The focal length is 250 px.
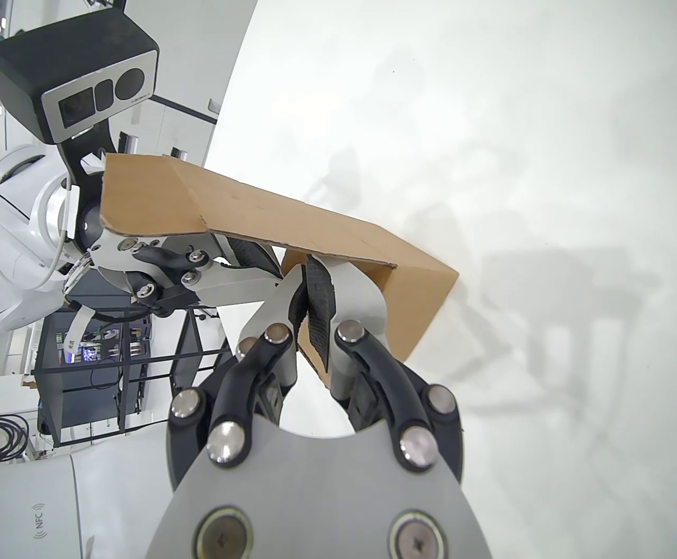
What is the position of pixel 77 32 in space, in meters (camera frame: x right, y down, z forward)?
(-0.109, -0.105, 0.095)

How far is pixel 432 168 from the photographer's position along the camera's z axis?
185mm

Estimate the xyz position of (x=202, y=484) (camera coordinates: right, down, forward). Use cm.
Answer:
(-2.6, 4.4, 5.0)

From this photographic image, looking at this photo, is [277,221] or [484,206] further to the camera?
[484,206]

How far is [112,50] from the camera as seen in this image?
10.3cm

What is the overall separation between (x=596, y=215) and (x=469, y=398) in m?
0.125

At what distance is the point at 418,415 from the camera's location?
0.203ft

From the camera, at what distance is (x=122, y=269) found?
0.454 feet

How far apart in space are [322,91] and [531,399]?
13.42 inches

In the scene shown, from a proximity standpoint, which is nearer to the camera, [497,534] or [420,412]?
[420,412]

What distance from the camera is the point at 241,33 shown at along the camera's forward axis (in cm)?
63.3

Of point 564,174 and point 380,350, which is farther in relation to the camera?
point 564,174

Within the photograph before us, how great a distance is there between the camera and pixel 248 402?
2.70 inches

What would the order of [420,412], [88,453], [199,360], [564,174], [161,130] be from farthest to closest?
[199,360]
[161,130]
[88,453]
[564,174]
[420,412]

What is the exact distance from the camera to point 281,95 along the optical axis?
1.161 ft

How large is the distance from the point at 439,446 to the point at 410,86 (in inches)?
9.68

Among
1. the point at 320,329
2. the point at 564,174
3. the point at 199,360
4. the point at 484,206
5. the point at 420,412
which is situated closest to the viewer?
the point at 420,412

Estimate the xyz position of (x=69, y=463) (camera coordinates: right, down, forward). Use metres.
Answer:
(-0.346, 0.256, 0.303)

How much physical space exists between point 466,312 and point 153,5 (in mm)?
870

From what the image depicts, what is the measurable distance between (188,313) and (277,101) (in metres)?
1.407

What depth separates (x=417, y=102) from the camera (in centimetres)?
19.7

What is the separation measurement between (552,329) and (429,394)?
0.357 feet

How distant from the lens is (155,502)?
307mm
